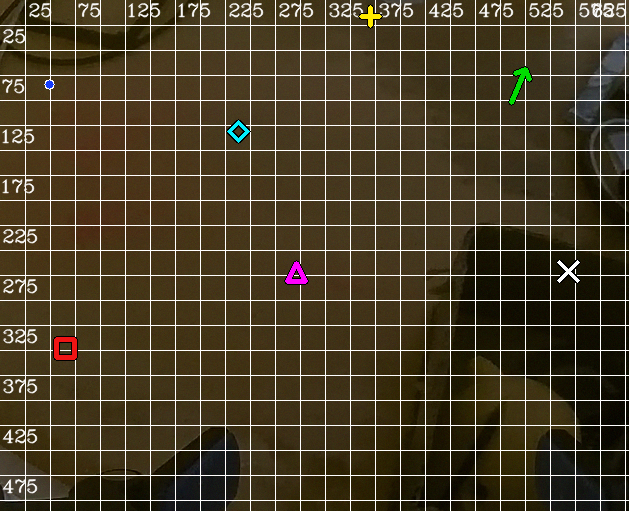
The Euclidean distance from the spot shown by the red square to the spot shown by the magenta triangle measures 11.4 cm.
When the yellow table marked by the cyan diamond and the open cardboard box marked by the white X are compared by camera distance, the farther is the yellow table.
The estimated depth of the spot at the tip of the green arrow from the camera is 39.3 cm.
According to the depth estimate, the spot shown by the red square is 27.6 cm from the camera.
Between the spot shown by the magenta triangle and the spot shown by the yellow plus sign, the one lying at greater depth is the spot shown by the yellow plus sign.
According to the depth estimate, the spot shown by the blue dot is 35.0 cm from the camera.
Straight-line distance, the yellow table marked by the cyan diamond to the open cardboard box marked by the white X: 18.7 cm.
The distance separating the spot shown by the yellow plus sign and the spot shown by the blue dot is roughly 20.5 cm.
